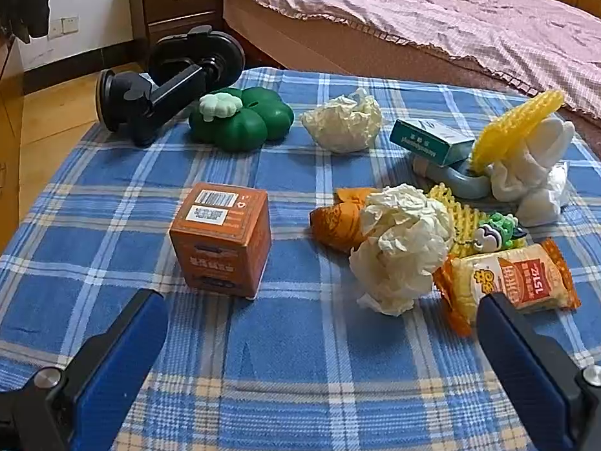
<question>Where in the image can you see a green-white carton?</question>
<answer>x=428, y=139</answer>
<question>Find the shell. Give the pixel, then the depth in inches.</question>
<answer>Not in view</answer>
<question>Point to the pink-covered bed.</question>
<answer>x=458, y=20</answer>
